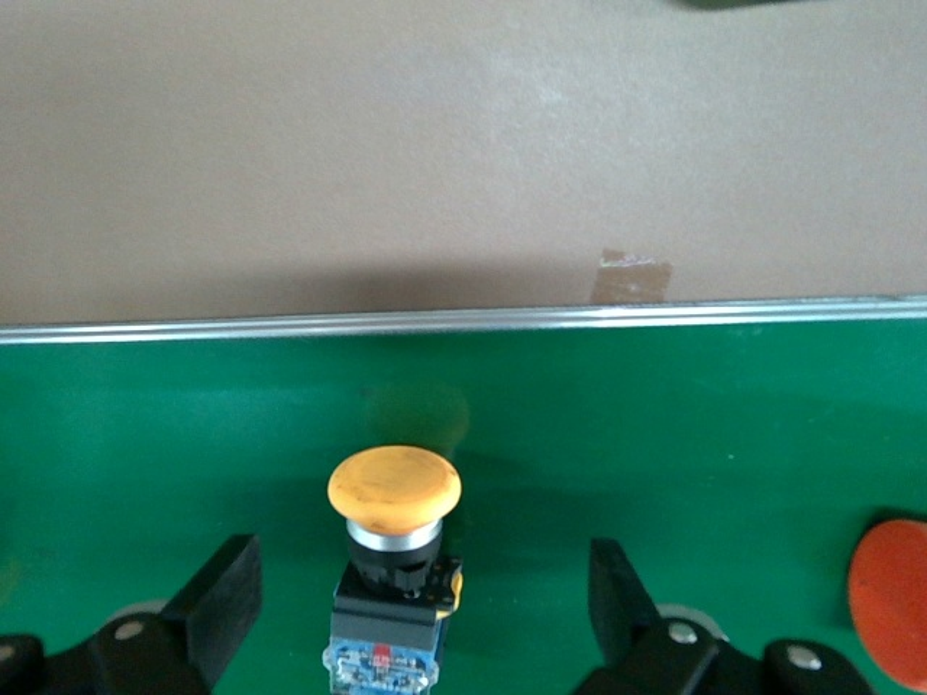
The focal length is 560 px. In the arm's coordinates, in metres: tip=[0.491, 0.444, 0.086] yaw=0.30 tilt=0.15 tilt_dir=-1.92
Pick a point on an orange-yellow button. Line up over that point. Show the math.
Orange-yellow button: at (396, 491)
Going straight down, the gripper lands at: (431, 546)
Error right in the image ≈ -0.010 m
Error up in the image ≈ 0.018 m
Image right, in the arm's axes = (cos(yaw), sin(yaw)) = (cos(0.30), sin(0.30)) = (0.955, 0.296)
Image up, in the arm's axes = (-sin(yaw), cos(yaw)) = (-0.296, 0.955)
Move = error right × image right + error up × image up = -0.010 × (0.955, 0.296) + 0.018 × (-0.296, 0.955) = (-0.015, 0.014) m
New position = tip + move = (0.491, 0.444) + (-0.015, 0.014) = (0.476, 0.458) m
Length of the move = √((-0.015)² + 0.014²) = 0.021 m
Lined up before the move (within 0.02 m)? 0.021 ≥ 0.02, so no
